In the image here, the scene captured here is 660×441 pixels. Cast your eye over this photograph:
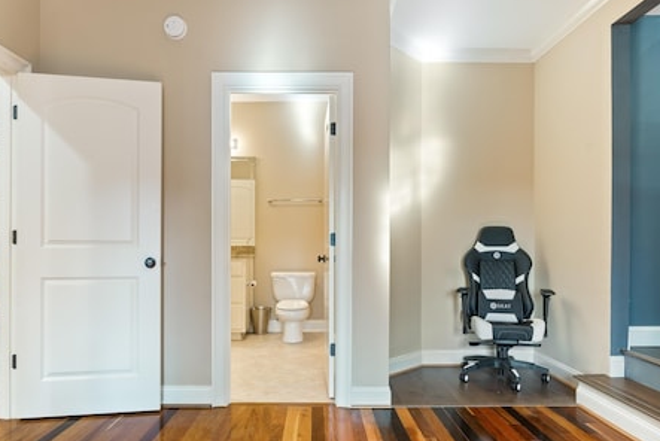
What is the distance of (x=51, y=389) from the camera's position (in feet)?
8.83

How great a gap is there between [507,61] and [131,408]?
13.3ft

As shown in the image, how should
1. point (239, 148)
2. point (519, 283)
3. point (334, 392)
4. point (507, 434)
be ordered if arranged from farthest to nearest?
point (239, 148), point (519, 283), point (334, 392), point (507, 434)

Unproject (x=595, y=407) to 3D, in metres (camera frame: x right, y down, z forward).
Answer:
(1.65, 1.17, 2.78)

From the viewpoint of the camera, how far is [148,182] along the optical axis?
2.86m

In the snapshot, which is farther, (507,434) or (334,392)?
(334,392)

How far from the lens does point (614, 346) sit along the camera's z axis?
9.74 ft

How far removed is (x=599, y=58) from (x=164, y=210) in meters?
3.14

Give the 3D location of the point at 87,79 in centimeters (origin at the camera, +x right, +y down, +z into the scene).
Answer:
(-149, -86, 282)

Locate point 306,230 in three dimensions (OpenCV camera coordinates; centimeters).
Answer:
(-29, 12, 543)

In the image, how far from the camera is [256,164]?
5486 mm

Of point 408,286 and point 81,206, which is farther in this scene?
point 408,286

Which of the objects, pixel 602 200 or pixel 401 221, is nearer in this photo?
pixel 602 200

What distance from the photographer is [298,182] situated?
5478 millimetres

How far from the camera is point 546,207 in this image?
389cm

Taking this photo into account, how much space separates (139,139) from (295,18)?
4.17 feet

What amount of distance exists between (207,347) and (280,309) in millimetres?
1773

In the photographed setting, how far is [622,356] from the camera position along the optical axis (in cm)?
296

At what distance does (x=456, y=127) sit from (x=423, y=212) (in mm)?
806

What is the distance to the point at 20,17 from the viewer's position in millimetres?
2803

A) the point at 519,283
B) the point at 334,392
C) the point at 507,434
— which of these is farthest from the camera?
the point at 519,283

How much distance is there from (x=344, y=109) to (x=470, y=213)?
171cm

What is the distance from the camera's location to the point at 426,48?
402cm
